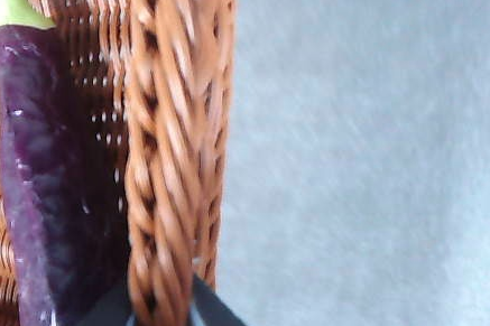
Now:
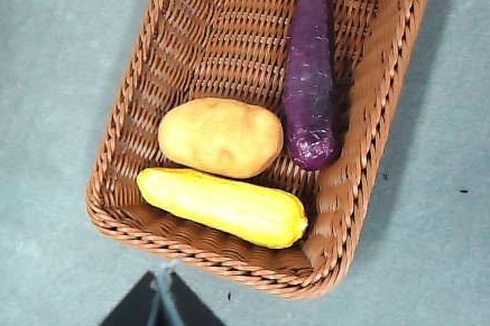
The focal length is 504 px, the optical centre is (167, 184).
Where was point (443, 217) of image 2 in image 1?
out of view
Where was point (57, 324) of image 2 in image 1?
out of view
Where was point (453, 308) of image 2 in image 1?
out of view
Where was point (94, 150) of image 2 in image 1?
out of view
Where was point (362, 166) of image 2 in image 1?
out of view
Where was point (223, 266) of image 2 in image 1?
out of view
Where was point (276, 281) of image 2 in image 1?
out of view
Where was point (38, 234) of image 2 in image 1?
out of view
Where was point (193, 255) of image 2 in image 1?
out of view
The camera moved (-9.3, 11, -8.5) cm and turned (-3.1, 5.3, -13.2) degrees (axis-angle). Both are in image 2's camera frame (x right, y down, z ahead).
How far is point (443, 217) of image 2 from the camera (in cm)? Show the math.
Match in image 1: out of view, so can't triangulate
Depth: about 36.4 cm
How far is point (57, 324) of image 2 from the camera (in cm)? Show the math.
Match in image 1: out of view, so can't triangulate
Depth: about 42.9 cm
